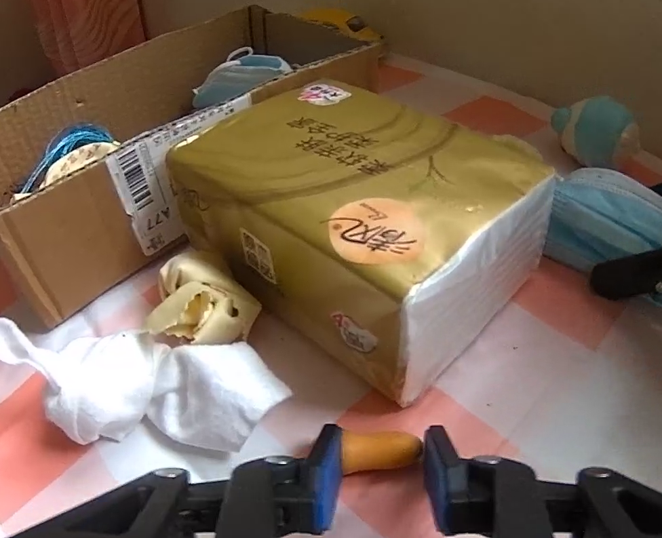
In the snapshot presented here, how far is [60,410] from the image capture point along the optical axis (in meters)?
0.151

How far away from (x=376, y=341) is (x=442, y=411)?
0.042m

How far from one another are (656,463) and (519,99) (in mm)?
290

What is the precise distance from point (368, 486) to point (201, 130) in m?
0.165

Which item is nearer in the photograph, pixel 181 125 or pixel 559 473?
pixel 559 473

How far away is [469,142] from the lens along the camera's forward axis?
191 millimetres

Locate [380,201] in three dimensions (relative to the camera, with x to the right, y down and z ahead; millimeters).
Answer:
(16, -22, 163)

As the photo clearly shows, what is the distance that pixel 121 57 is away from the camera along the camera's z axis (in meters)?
0.296

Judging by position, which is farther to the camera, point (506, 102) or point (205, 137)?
point (506, 102)

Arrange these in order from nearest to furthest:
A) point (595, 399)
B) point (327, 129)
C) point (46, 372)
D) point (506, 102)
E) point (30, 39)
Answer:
1. point (46, 372)
2. point (595, 399)
3. point (327, 129)
4. point (506, 102)
5. point (30, 39)

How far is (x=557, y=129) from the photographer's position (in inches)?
10.94

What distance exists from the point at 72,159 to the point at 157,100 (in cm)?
10.1

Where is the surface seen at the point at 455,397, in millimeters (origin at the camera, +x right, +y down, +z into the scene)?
(45, 47, 177)

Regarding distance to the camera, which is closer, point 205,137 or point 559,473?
point 559,473

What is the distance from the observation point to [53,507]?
15.4cm

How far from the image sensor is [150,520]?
7.5cm

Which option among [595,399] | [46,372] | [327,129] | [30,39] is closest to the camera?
[46,372]

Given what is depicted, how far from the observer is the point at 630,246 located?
0.197 m

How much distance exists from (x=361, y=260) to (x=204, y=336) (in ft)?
0.213

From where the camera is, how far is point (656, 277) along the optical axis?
16.7 cm

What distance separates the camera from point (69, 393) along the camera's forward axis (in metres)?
0.151

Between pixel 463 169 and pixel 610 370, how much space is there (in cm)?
9.9

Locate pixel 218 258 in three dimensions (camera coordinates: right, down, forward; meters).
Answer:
(-0.047, -0.005, 0.208)
